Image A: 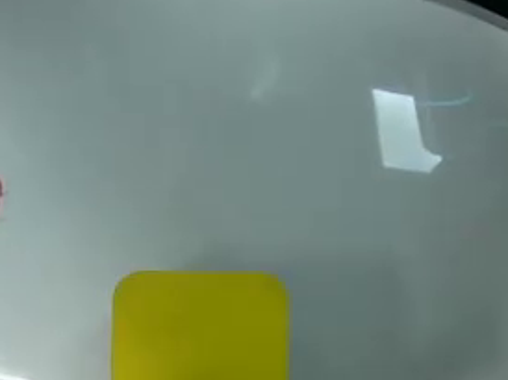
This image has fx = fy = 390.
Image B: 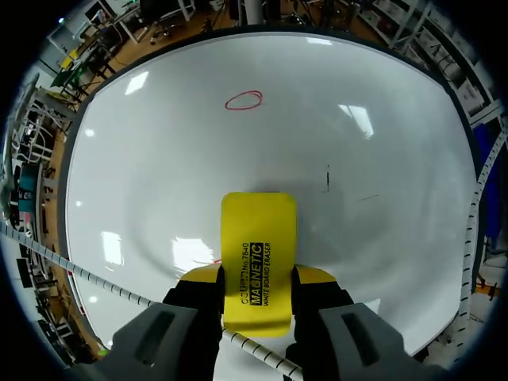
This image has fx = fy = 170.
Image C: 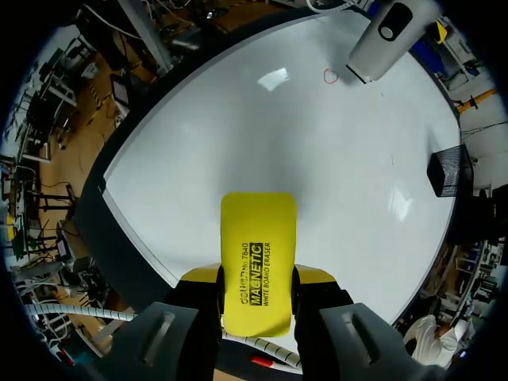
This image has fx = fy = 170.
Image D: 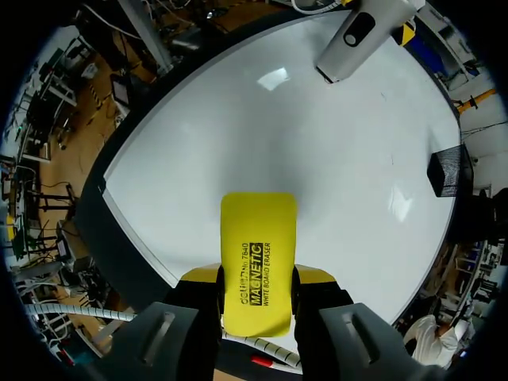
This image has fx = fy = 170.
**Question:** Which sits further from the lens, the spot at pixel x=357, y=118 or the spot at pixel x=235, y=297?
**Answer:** The spot at pixel x=357, y=118

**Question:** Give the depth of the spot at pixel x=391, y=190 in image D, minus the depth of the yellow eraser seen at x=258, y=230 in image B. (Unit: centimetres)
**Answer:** 10 centimeters

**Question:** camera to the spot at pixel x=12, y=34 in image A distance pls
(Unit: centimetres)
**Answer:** ~17 centimeters

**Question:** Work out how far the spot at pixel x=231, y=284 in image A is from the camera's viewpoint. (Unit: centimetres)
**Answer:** ~10 centimeters

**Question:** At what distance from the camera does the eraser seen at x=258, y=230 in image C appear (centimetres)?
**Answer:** ~10 centimeters

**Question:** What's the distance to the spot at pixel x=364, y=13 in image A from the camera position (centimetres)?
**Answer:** ~19 centimeters

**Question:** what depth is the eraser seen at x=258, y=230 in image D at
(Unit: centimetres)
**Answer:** ~9 centimeters

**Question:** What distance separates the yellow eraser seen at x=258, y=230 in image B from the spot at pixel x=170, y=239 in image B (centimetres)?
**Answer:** ~10 centimeters

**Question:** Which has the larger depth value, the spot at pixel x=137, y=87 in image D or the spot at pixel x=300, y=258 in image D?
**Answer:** The spot at pixel x=137, y=87 in image D

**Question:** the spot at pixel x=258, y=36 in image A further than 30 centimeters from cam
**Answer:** No

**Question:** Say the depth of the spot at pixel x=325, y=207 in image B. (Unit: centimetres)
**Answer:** ~13 centimeters

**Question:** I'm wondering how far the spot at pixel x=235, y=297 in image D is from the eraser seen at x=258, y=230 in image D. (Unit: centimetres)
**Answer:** ~4 centimeters

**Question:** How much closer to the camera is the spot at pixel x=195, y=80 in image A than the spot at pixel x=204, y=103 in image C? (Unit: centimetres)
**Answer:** 3 centimeters

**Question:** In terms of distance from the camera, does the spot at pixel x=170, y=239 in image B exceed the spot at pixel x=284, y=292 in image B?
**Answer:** Yes

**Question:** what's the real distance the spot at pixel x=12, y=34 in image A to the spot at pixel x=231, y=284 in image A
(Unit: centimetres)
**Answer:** ~17 centimeters

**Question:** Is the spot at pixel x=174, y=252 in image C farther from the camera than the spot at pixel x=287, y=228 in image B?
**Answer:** Yes

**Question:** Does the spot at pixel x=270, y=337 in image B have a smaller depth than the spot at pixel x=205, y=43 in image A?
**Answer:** Yes

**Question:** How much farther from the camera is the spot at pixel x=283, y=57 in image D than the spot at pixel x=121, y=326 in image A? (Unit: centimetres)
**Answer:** 11 centimeters

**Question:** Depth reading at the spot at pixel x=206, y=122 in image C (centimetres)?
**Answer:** ~19 centimeters

